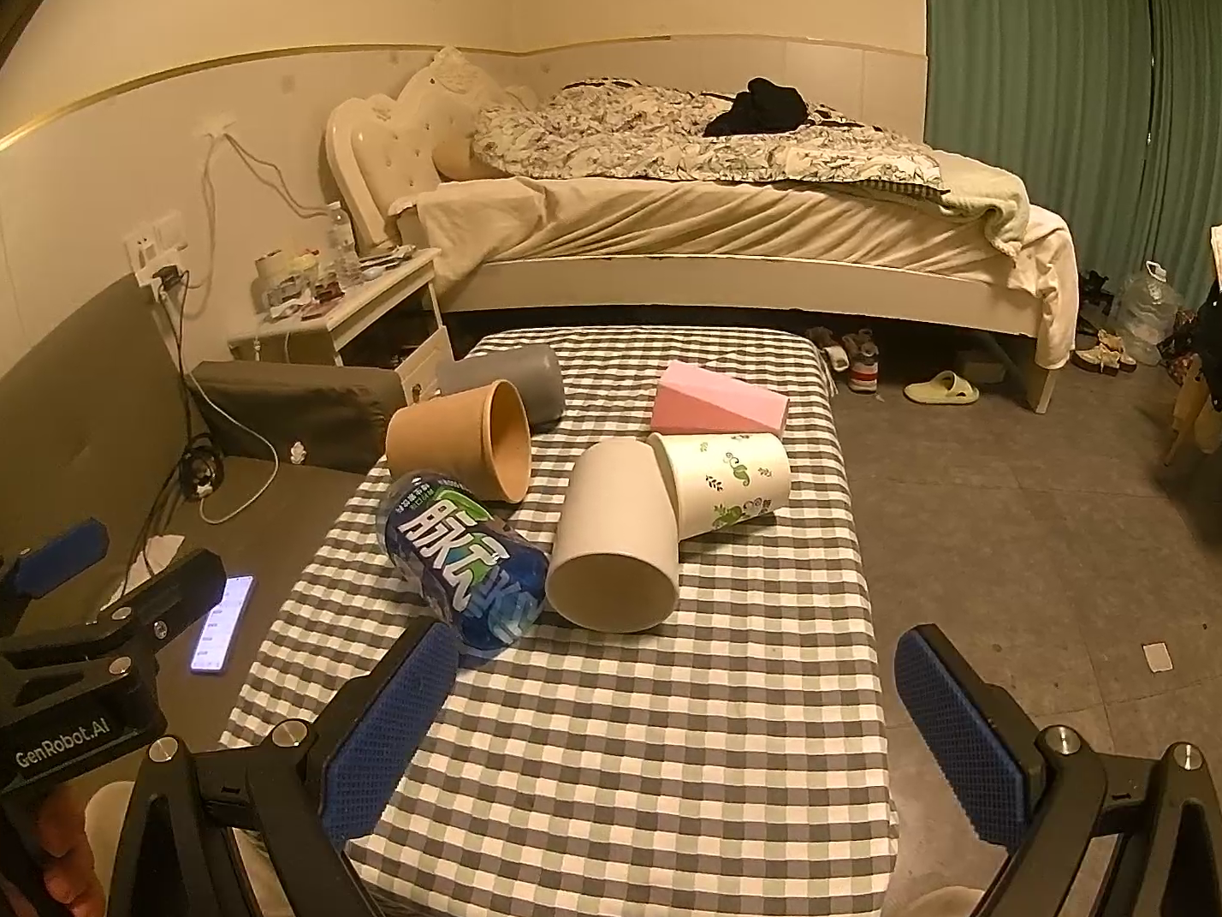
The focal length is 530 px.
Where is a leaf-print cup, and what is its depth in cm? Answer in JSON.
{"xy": [723, 480], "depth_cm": 31.6}
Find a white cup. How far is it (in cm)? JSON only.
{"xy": [614, 554], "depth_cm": 25.3}
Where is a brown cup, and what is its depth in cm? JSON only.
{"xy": [471, 438], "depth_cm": 32.7}
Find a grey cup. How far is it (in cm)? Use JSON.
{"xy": [533, 368], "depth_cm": 42.1}
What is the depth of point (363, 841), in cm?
18.2
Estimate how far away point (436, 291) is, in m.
1.312
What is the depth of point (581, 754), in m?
0.235
